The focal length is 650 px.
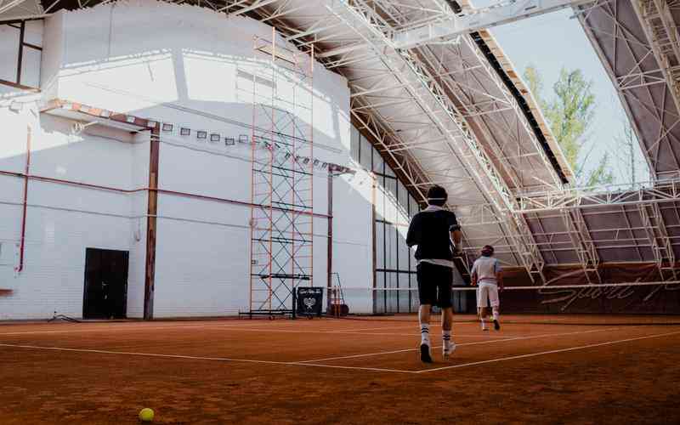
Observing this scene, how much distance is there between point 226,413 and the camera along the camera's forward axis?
10.1ft

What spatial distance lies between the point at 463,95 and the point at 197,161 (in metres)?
10.4

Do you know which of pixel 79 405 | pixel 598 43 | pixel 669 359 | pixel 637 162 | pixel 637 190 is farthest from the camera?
pixel 637 162

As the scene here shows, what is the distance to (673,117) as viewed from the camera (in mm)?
21516

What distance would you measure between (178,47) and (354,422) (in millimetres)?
19626

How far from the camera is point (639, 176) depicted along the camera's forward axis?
30.0 meters

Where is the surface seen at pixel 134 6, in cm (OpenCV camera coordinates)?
(-626, -628, 1970)

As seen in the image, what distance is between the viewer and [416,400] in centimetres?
345

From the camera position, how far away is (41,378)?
432 centimetres

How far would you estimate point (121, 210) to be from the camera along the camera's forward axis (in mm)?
19297

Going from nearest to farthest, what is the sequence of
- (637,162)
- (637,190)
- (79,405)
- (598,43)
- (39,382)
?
(79,405)
(39,382)
(598,43)
(637,190)
(637,162)

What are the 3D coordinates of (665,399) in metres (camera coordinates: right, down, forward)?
(1.76, 1.01, 3.49)

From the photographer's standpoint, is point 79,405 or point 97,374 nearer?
point 79,405

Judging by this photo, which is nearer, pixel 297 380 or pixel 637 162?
pixel 297 380

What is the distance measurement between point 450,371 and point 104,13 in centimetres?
1758

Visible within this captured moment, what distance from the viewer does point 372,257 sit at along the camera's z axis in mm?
27328

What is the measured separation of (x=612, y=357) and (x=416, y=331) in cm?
576

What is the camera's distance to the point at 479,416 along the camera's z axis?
3021 millimetres

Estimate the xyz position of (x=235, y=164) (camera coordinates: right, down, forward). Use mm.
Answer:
(-3527, -1627, 21891)

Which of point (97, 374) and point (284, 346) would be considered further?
point (284, 346)

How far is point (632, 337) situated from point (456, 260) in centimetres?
2306

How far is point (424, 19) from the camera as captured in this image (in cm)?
2148

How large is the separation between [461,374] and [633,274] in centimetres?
2594
